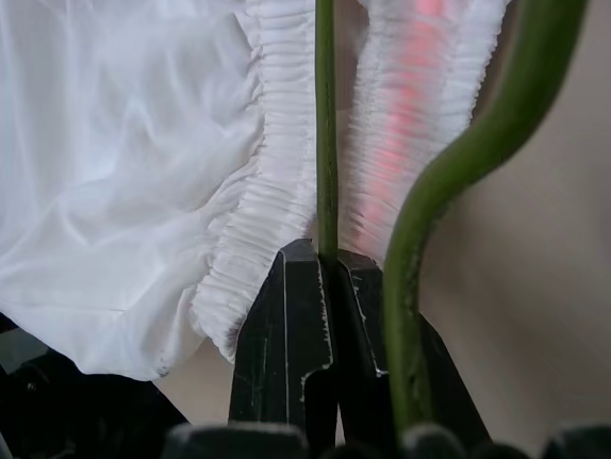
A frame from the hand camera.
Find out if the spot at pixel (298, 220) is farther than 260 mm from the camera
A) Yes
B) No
B) No
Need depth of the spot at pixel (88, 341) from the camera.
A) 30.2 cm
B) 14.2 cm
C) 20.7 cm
B) 14.2 cm
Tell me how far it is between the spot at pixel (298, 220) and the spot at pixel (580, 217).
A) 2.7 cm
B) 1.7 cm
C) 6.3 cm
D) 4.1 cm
C) 6.3 cm
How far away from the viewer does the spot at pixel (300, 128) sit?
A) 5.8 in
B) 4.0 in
B) 4.0 in
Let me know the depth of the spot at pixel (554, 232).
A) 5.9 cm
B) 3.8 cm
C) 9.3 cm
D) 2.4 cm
C) 9.3 cm
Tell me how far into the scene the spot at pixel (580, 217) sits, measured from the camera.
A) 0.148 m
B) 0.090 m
B) 0.090 m
